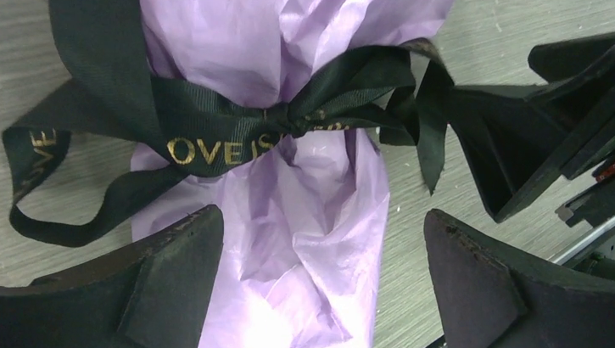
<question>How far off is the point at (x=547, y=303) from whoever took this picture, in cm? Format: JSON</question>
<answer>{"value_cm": 6}</answer>
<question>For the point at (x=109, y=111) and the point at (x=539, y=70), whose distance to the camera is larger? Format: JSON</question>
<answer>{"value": "point at (x=539, y=70)"}</answer>
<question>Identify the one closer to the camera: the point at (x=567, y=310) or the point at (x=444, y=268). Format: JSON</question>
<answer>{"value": "point at (x=567, y=310)"}</answer>
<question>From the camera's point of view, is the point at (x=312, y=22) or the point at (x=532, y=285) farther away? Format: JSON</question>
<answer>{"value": "point at (x=312, y=22)"}</answer>
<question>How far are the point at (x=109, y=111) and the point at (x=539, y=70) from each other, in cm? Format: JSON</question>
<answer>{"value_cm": 23}</answer>
